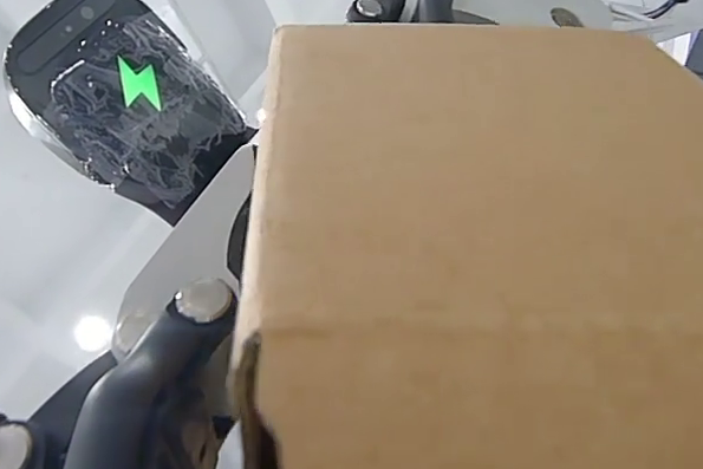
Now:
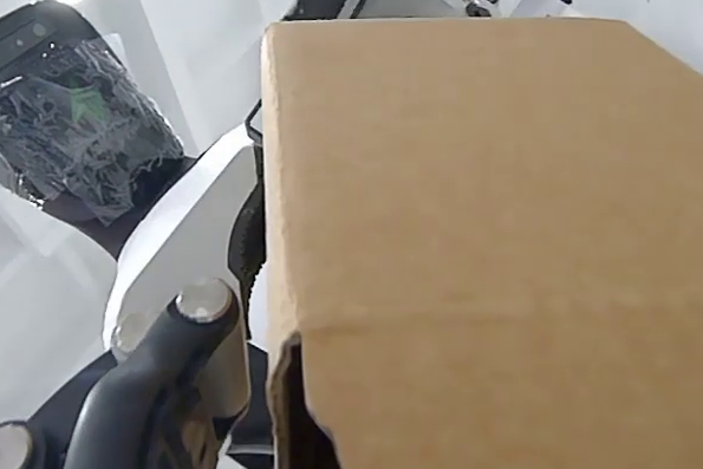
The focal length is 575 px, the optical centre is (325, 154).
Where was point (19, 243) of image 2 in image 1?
hidden
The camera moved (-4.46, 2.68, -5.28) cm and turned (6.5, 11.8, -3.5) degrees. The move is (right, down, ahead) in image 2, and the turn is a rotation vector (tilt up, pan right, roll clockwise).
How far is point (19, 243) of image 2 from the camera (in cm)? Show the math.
In image 1: hidden, so can't triangulate
Estimated depth ≈ 349.8 cm
